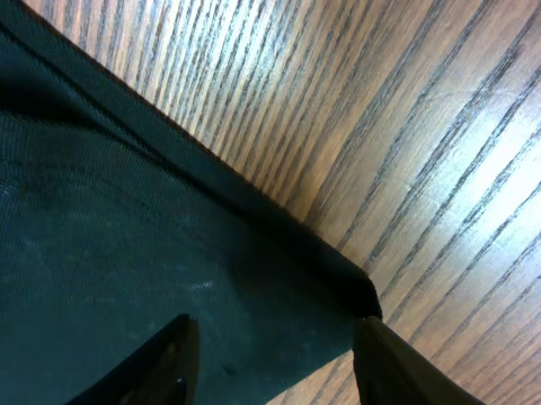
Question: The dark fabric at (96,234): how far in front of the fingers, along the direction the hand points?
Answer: Still 4 cm.

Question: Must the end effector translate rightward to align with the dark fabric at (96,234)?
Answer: no

